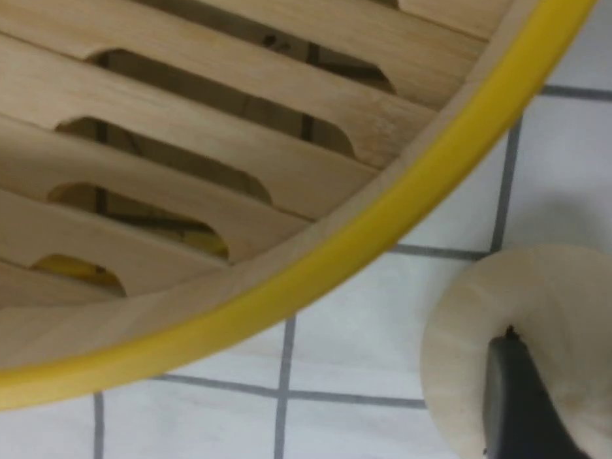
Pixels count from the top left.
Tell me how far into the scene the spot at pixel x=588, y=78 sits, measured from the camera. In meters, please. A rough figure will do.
0.14 m.

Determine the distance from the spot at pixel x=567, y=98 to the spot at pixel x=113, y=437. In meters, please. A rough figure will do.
0.16 m.

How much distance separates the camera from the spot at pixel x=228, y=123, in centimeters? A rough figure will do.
11 cm.

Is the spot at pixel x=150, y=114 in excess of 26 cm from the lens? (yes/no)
No.

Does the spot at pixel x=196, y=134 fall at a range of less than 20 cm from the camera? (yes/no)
Yes.

